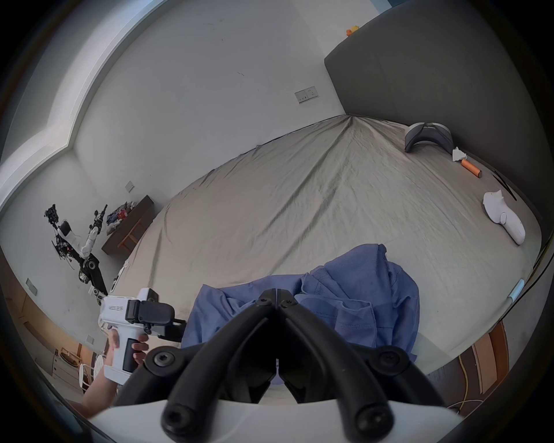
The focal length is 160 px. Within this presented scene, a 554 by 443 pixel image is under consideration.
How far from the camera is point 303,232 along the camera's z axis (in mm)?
344

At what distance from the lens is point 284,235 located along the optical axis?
1.194 feet

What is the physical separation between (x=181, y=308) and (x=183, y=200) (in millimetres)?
1058

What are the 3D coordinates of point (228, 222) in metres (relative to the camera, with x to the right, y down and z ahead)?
(-0.160, 0.002, 0.528)

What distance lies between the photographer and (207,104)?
1064 mm

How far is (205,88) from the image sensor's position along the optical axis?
0.971 metres

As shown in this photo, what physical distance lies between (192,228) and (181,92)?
126.5 centimetres

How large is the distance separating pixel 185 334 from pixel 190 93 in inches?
63.23

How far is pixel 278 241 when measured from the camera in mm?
357

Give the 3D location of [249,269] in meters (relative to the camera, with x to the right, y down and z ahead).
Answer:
(-0.058, 0.101, 0.333)

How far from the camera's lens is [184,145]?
1273 mm

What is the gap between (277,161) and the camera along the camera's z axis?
0.761 meters

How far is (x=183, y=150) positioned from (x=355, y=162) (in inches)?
58.93

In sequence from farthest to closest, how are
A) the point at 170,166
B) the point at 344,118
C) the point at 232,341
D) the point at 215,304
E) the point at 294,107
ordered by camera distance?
the point at 170,166 > the point at 294,107 > the point at 344,118 > the point at 215,304 > the point at 232,341

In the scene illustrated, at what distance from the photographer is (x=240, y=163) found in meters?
1.113

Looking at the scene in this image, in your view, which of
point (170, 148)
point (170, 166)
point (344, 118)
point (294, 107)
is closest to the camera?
point (344, 118)

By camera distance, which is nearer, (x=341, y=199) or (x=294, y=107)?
(x=341, y=199)

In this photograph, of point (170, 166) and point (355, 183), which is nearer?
point (355, 183)

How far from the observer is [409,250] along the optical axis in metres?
0.200

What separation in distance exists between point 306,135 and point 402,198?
0.821 m

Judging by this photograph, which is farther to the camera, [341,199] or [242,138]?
[242,138]

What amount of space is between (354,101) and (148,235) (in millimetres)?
1770

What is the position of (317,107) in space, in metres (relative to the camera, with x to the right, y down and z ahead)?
(0.332, -0.936, 1.108)
